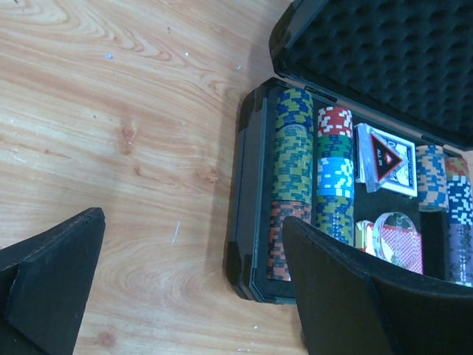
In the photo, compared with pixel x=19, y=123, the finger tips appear lower.
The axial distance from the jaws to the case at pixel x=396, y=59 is 21 centimeters.
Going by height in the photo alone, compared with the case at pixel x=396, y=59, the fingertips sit lower.
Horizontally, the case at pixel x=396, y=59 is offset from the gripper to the right.
